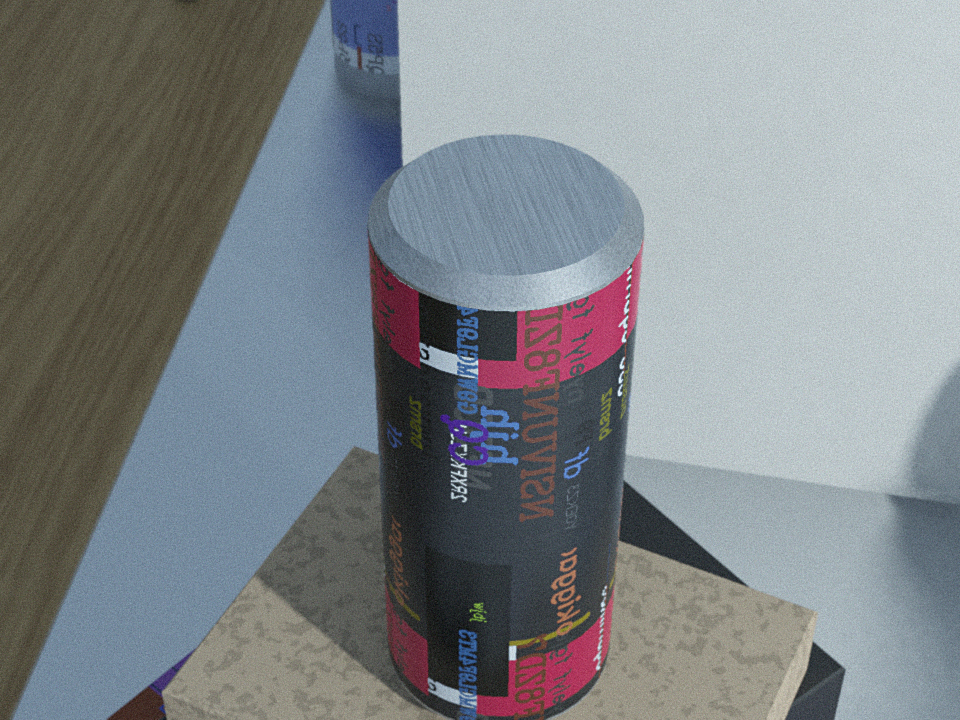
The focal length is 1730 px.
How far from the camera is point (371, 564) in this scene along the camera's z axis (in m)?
0.44

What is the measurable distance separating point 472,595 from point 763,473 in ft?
1.14

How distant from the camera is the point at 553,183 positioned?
0.33m

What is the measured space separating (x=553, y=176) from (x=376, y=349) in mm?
49

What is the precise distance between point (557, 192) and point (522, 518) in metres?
0.07

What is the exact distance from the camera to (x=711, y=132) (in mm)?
594

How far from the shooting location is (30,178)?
89.22 inches

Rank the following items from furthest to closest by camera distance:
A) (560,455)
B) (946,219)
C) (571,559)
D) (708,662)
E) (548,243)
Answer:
(946,219) > (708,662) > (571,559) > (560,455) > (548,243)

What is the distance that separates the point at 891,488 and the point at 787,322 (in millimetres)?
92

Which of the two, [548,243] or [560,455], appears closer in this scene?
[548,243]

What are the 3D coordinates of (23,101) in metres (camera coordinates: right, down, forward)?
(-0.633, -0.358, 2.402)

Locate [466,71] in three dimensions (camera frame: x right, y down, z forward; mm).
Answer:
(-5, -100, 599)

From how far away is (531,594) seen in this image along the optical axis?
14.39 inches

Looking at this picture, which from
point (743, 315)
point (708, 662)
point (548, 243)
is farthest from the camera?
point (743, 315)

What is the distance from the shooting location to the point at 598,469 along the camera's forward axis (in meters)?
0.35

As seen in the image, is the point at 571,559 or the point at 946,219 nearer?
the point at 571,559

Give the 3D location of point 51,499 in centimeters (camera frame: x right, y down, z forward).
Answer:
(-45.4, 14.8, 183.5)

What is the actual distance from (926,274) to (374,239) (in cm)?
33.9

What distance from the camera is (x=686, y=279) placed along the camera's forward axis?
2.094 ft

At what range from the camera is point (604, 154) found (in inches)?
24.00

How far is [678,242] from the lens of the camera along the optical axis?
628 millimetres

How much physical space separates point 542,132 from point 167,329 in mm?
1486

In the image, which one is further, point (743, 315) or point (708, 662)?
point (743, 315)
